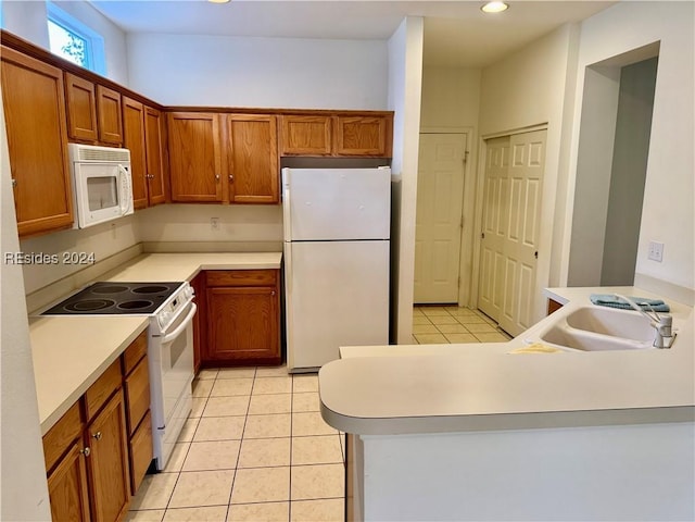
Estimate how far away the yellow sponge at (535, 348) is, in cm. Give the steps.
Edges: (512, 349), (561, 349)
Physical size ≈ 18.3 cm
Size in pixels = 561 - 512 = 49 px
Focal length ≈ 460 px
Depth = focal length × physical size / size in pixels = 460 × 18.3 / 49 = 171.8 cm
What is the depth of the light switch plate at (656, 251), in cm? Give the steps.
Edges: (655, 241), (655, 261)
Physical size ≈ 11.5 cm
Size in pixels = 261 - 241 = 20 px
Depth = focal length × physical size / size in pixels = 460 × 11.5 / 20 = 264.5 cm
